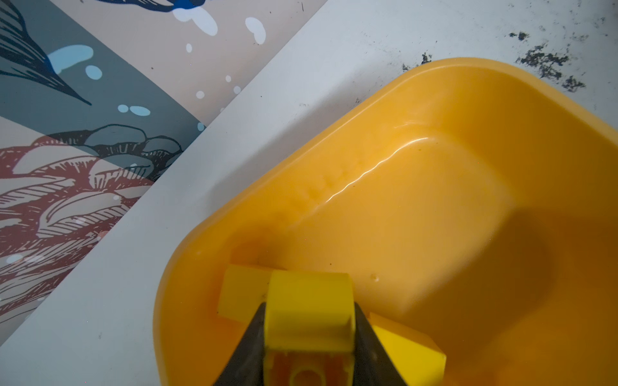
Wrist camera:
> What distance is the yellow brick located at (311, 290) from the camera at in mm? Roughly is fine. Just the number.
81
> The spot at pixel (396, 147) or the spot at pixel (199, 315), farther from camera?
spot at pixel (396, 147)
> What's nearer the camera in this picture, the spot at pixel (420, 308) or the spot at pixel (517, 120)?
spot at pixel (517, 120)
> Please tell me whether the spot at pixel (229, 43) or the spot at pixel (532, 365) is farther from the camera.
spot at pixel (229, 43)
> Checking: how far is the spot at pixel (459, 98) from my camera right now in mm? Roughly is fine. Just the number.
137
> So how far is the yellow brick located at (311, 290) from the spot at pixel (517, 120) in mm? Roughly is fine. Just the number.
143
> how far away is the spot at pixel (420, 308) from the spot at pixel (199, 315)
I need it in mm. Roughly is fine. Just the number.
149
